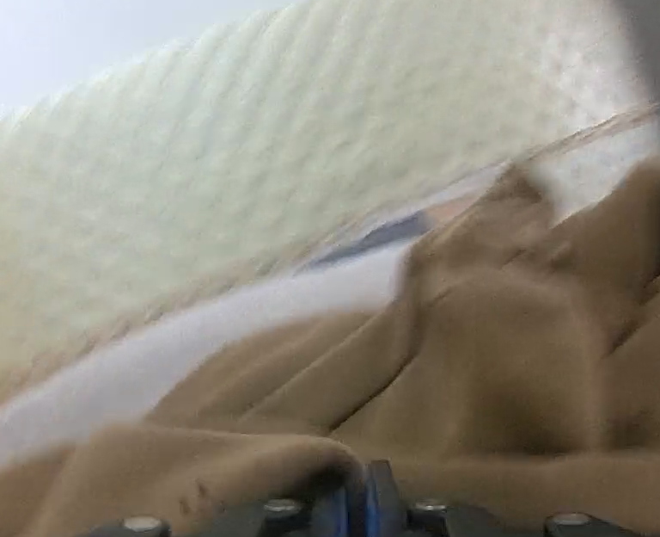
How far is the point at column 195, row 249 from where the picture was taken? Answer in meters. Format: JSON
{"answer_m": 0.881}

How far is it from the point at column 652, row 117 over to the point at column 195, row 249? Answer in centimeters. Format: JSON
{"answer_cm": 83.7}

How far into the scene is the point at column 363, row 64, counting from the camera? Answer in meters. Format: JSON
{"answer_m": 0.927}

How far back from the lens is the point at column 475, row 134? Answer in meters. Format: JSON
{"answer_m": 0.971}

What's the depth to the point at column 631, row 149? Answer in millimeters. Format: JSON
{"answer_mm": 1026}

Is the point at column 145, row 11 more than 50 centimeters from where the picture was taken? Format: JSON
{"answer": true}

